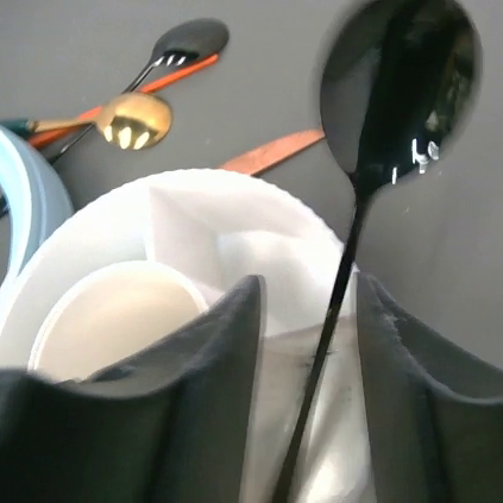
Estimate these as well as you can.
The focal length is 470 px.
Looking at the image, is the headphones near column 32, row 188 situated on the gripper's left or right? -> Left, no doubt.
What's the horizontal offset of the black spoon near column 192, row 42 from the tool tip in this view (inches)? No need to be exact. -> Roughly 3 inches to the left for the black spoon near column 192, row 42.
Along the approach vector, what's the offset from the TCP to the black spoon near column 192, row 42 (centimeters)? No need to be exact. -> 22 centimeters more.
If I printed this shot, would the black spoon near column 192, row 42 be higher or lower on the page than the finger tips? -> In the shot, the black spoon near column 192, row 42 appears higher than the finger tips.
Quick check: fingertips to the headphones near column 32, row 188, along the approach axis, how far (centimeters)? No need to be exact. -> 10 centimeters forward.
